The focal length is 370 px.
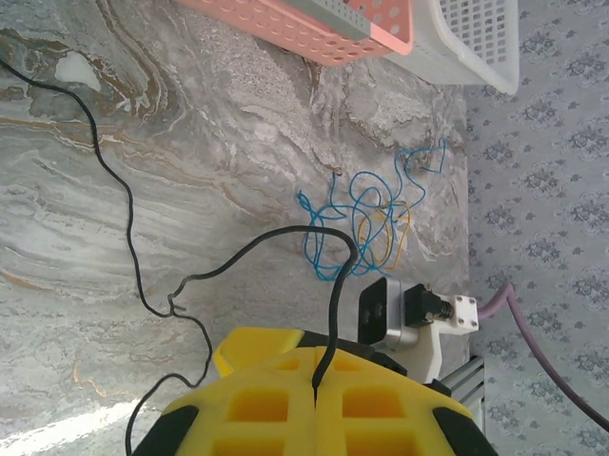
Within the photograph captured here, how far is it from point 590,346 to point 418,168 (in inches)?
15.58

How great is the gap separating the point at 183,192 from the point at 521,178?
0.597m

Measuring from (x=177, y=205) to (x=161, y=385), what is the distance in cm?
11.2

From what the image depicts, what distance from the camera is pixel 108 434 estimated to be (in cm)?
20.5

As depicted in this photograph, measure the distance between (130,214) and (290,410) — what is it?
188 mm

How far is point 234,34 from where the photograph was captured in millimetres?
275

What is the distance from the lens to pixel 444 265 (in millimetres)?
548

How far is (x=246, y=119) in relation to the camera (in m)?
0.283

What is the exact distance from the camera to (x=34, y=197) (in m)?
0.183

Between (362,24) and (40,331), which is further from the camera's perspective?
(362,24)

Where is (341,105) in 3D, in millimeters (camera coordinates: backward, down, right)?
(-370, -122, 32)

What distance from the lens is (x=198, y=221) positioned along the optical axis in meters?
0.250

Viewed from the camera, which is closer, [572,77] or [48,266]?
[48,266]

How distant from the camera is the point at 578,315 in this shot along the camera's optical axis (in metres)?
0.579

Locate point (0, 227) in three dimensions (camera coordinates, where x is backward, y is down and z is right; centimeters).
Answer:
(-17.3, 0.0, -14.5)

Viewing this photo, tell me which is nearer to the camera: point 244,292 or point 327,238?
point 244,292

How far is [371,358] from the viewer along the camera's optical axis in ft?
0.590

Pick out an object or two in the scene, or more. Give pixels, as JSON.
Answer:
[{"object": "black cable", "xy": [335, 285]}]
